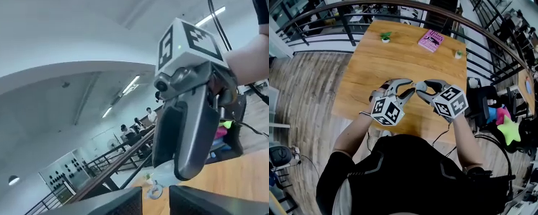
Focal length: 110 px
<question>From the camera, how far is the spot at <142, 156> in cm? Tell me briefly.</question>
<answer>Around 264.1 centimeters.</answer>
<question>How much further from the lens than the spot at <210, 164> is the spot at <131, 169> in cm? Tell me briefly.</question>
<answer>Approximately 258.6 centimeters.</answer>
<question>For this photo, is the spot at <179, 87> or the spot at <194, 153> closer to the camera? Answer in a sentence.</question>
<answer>It looks like the spot at <194, 153> is nearer.</answer>
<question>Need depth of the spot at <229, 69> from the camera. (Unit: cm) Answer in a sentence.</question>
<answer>The camera is 10.7 centimeters from the spot at <229, 69>.</answer>
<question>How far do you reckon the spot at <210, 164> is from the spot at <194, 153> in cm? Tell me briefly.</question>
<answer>About 57.8 centimeters apart.</answer>
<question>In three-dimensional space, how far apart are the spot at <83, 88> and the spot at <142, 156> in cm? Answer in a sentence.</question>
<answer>It's about 320.2 centimeters.</answer>
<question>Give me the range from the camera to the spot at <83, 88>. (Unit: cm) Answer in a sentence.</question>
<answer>The depth is 404.2 centimeters.</answer>
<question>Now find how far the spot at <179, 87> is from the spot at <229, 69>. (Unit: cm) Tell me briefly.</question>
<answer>About 6.9 centimeters.</answer>
